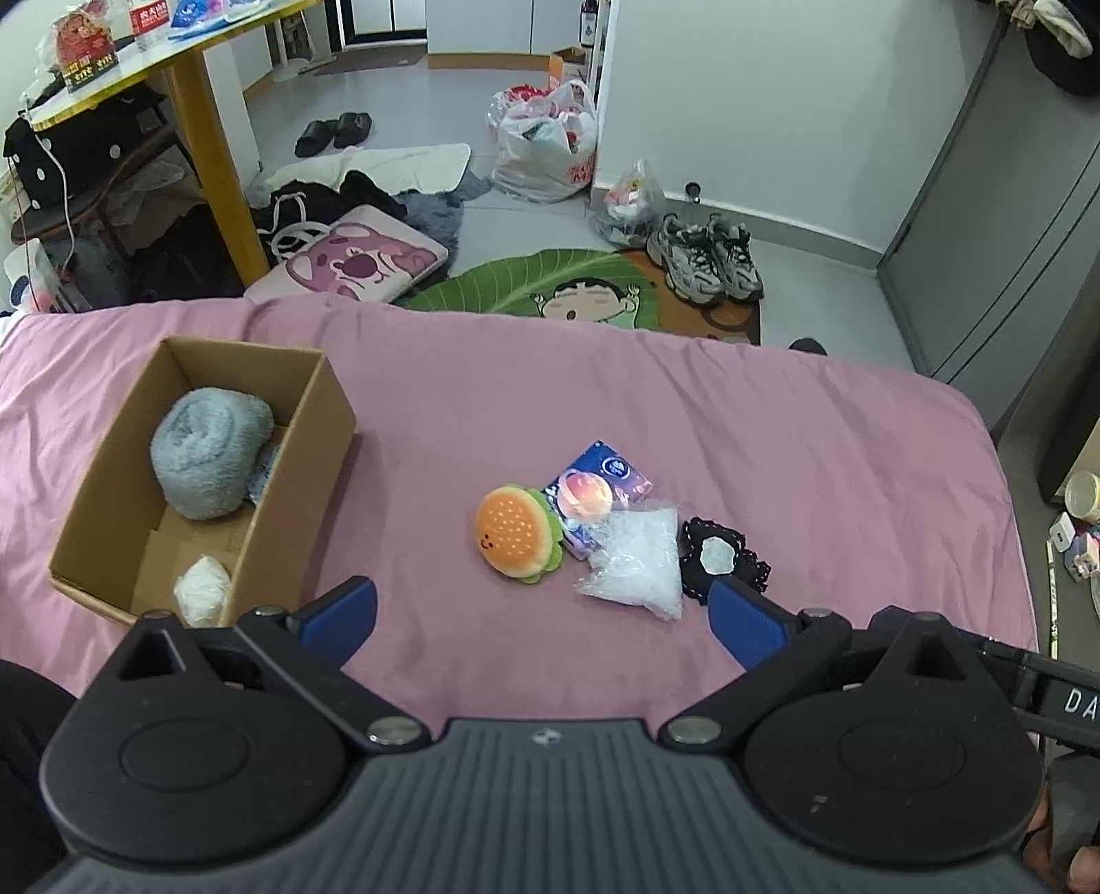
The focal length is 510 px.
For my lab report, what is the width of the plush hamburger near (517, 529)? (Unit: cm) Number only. 5.3
